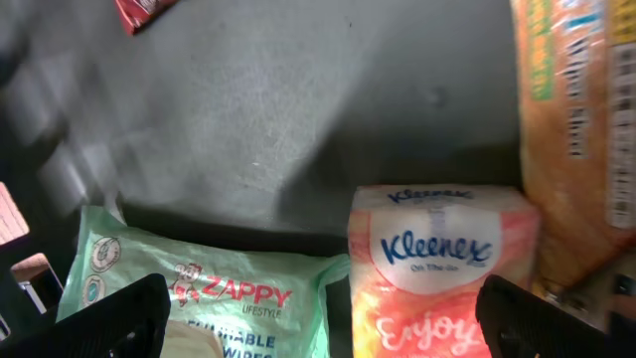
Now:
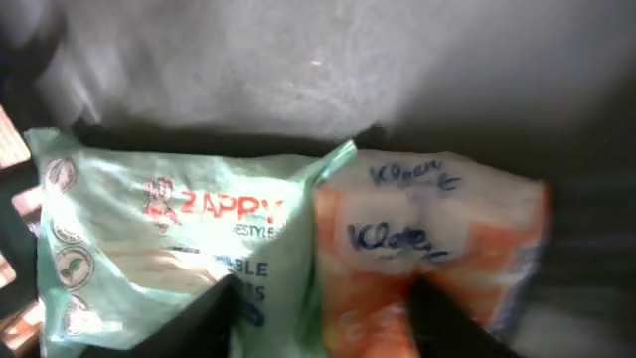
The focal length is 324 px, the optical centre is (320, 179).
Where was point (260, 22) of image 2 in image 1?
[217, 137]
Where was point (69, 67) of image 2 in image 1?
[67, 159]
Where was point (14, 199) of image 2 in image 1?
[13, 268]
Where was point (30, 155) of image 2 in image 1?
[31, 232]
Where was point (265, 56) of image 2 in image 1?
[221, 159]
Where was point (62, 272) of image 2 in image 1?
hidden
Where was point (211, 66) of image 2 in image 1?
[181, 163]
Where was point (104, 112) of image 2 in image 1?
[94, 194]
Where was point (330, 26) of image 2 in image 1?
[263, 142]
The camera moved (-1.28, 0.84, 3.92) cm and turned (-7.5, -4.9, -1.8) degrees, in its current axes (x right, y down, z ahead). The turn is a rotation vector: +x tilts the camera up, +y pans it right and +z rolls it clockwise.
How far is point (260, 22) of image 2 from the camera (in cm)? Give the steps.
Match in image 1: (217, 137)
Lens distortion: small
With the camera's turn undone = (217, 137) rotated by (7.5, 4.9, 1.8) degrees = (247, 92)
Shift in y = 92 - 22 = 70 px
Pixels from centre = 92 - 179 = -87 px
Depth = (focal length * move down - pixels from centre * move ahead) / shift = (324 * 0.84 - (-87) * 3.92) / 70 = (272.16 - (-341.04)) / 70 = 613.2 / 70 = 8.8 cm
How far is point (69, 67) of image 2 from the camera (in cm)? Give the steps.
Match in image 1: (67, 159)
Lens distortion: small
With the camera's turn undone = (67, 159) rotated by (7.5, 4.9, 1.8) degrees = (106, 111)
Shift in y = 111 - 67 = 44 px
Pixels from centre = 111 - 179 = -68 px
Depth = (focal length * move down - pixels from centre * move ahead) / shift = (324 * 0.84 - (-68) * 3.92) / 44 = (272.16 - (-266.56)) / 44 = 538.72 / 44 = 12.2 cm
